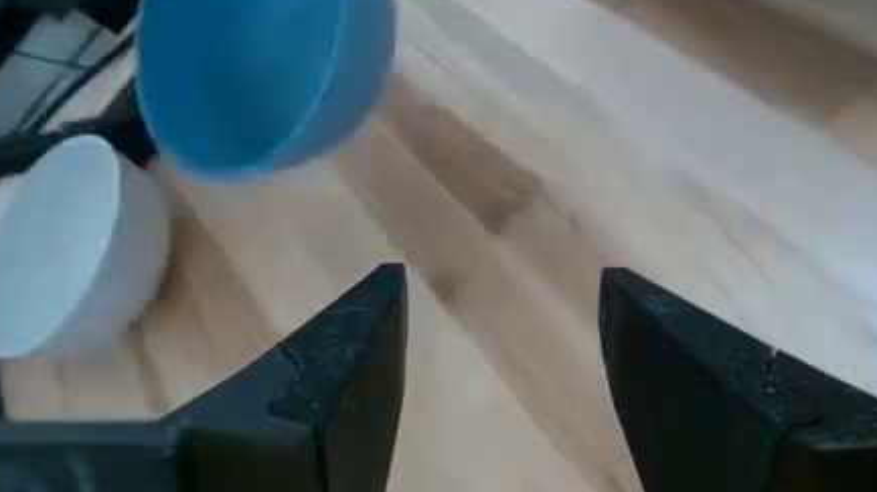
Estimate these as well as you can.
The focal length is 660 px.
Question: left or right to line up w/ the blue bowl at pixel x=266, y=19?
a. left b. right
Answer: a.

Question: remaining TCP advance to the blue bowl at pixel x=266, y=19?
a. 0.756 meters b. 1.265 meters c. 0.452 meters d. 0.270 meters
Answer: d.

